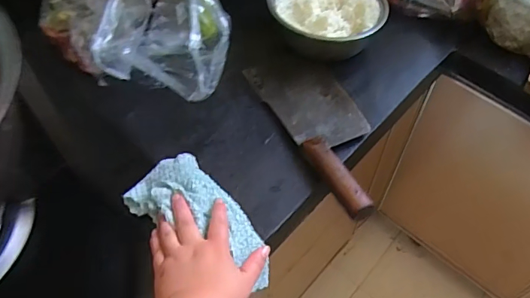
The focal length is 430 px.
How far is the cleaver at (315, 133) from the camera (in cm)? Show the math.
Edges: (262, 61), (374, 208)
Real size ~ 25.7 cm
Apparent size = sqrt((374 - 262)**2 + (208 - 61)**2) = 185 px
Depth = focal length * real size / apparent size = 430 * 25.7 / 185 = 59.7 cm
